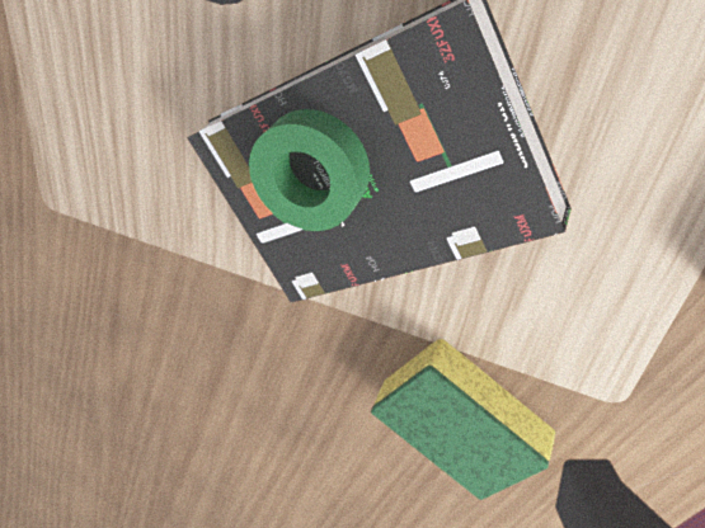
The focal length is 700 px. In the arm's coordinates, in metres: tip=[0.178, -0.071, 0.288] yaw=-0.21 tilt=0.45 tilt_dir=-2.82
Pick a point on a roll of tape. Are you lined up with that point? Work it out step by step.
Roll of tape: at (327, 147)
Spot straight below the gripper: (524, 27)
Error right in the picture: about -0.077 m
Error up in the picture: about -0.054 m
Picture right, in the arm's axes = (cos(yaw), sin(yaw)) = (cos(-0.21), sin(-0.21)) = (0.978, -0.208)
Picture up, in the arm's axes = (-sin(yaw), cos(yaw)) = (0.208, 0.978)
Move = error right * picture right + error up * picture up = -0.077 * (0.978, -0.208) + (-0.054) * (0.208, 0.978) = (-0.087, -0.037) m
Goal = tip + move = (0.178, -0.071) + (-0.087, -0.037) = (0.091, -0.108) m
Length of the move = sqrt((-0.087)^2 + (-0.037)^2) = 0.095 m
Lined up (within 0.02 m)? 0.095 >= 0.02, so no
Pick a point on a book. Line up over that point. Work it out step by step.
Book: at (421, 151)
Spot straight below the gripper: (524, 27)
Error right in the picture: about -0.035 m
Error up in the picture: about -0.058 m
Picture right, in the arm's axes = (cos(yaw), sin(yaw)) = (cos(-0.21), sin(-0.21)) = (0.978, -0.208)
Picture up, in the arm's axes = (-sin(yaw), cos(yaw)) = (0.208, 0.978)
Move = error right * picture right + error up * picture up = -0.035 * (0.978, -0.208) + (-0.058) * (0.208, 0.978) = (-0.046, -0.049) m
Goal = tip + move = (0.178, -0.071) + (-0.046, -0.049) = (0.132, -0.120) m
Length of the move = sqrt((-0.046)^2 + (-0.049)^2) = 0.067 m
Already lined up (within 0.02 m)? 0.067 >= 0.02, so no
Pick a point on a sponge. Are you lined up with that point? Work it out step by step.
Sponge: at (464, 422)
Spot straight below the gripper: (524, 27)
Error right in the picture: about 0.011 m (measured in the arm's xy plane; from this camera angle, the point appears left of the landing spot)
Error up in the picture: about -0.230 m
Picture right, in the arm's axes = (cos(yaw), sin(yaw)) = (cos(-0.21), sin(-0.21)) = (0.978, -0.208)
Picture up, in the arm's axes = (-sin(yaw), cos(yaw)) = (0.208, 0.978)
Move = error right * picture right + error up * picture up = 0.011 * (0.978, -0.208) + (-0.230) * (0.208, 0.978) = (-0.037, -0.227) m
Goal = tip + move = (0.178, -0.071) + (-0.037, -0.227) = (0.141, -0.298) m
Length of the move = sqrt((-0.037)^2 + (-0.227)^2) = 0.230 m
Lined up (within 0.02 m)? 0.230 >= 0.02, so no
